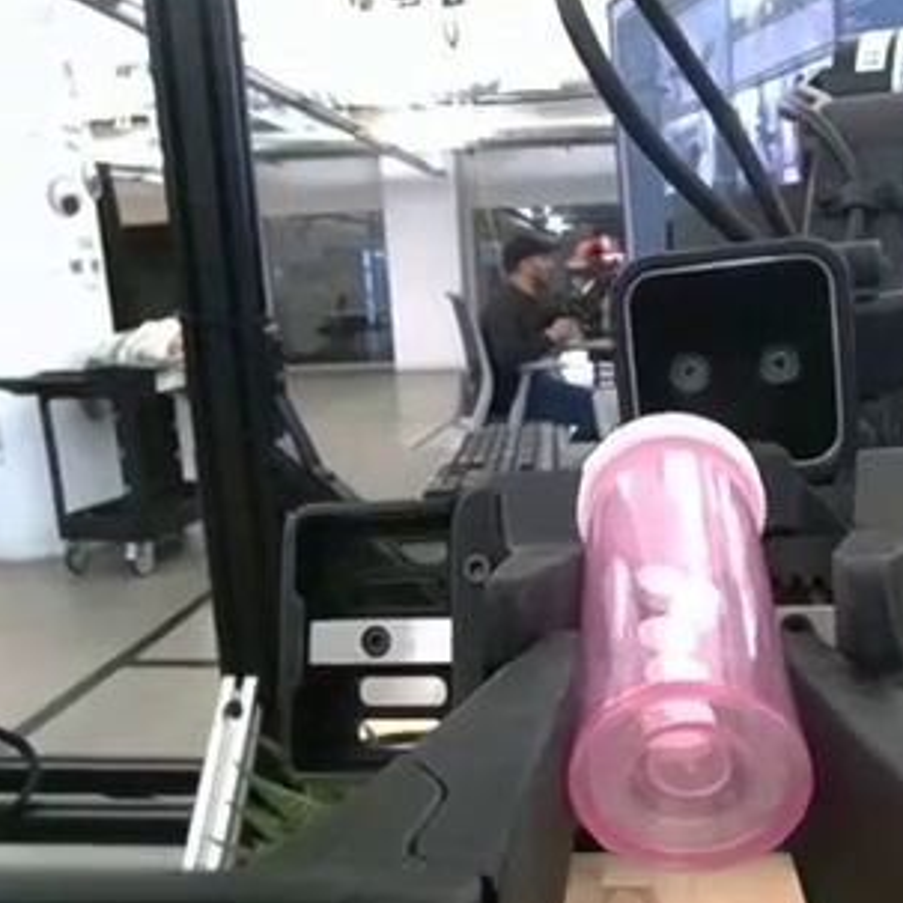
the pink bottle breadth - 2cm
